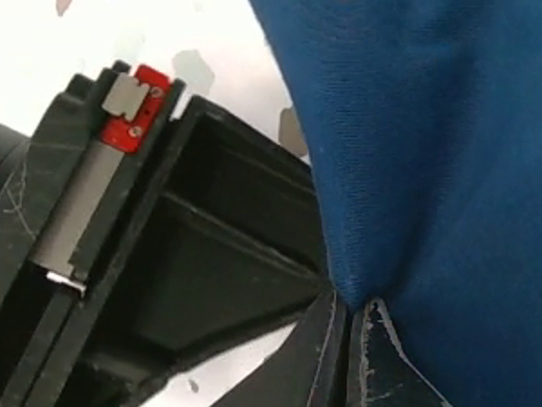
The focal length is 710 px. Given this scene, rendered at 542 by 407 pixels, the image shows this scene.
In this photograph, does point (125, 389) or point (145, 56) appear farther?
point (145, 56)

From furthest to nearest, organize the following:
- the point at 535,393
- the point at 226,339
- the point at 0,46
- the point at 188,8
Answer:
the point at 0,46 → the point at 188,8 → the point at 226,339 → the point at 535,393

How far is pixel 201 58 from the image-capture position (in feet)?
0.831

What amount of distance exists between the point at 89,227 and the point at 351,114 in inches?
2.40

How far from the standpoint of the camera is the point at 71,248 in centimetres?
15.3

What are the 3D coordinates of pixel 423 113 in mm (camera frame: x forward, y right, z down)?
(162, 36, -21)

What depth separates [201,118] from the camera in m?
0.170

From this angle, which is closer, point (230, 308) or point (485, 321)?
point (485, 321)

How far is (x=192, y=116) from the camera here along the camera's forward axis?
0.169 meters

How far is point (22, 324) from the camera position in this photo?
0.153 meters

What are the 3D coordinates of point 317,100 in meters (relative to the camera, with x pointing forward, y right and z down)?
(0.161, 0.011, -0.024)

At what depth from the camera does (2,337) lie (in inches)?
5.93

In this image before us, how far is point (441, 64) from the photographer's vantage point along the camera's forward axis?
0.165 metres

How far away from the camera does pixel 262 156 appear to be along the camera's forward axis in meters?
0.180

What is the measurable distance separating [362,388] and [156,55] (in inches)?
7.68

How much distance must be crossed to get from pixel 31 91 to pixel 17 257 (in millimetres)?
166

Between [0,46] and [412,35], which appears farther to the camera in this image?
[0,46]

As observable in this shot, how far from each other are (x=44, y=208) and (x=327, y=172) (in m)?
0.058

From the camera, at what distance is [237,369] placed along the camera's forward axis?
0.252 metres

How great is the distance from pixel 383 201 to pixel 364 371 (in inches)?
2.56

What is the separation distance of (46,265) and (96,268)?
0.035 feet

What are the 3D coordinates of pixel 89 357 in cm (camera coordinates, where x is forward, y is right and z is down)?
(15.9, -3.8, 3.3)

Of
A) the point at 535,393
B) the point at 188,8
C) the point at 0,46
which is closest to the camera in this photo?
the point at 535,393
